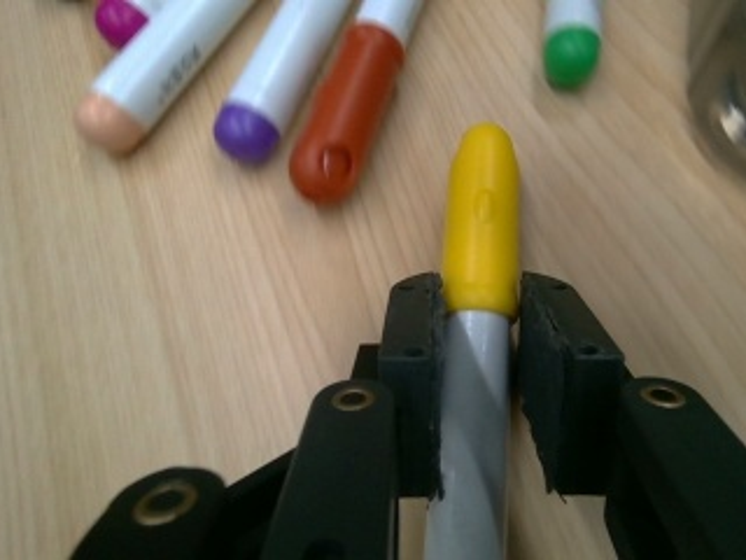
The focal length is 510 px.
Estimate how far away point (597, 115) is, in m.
0.135
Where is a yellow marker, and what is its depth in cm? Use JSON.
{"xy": [481, 262], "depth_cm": 9.0}
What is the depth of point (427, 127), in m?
0.134
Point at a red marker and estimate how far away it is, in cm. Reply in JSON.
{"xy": [329, 155], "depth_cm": 11.5}
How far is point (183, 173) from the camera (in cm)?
12.9
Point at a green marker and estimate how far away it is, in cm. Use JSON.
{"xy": [581, 43], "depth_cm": 12.6}
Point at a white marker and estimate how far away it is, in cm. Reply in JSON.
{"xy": [271, 87], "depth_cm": 12.0}
